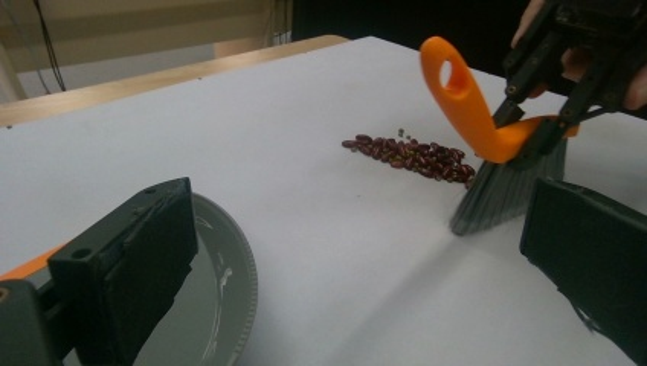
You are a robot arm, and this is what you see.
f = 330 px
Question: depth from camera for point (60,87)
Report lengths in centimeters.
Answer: 125.8 cm.

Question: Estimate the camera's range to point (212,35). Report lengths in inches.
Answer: 60.2 in.

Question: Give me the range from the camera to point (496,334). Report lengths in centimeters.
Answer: 18.5 cm.

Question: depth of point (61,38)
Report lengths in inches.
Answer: 46.6 in.

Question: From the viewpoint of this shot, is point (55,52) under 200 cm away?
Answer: Yes.

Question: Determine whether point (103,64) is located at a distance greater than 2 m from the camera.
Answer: No.

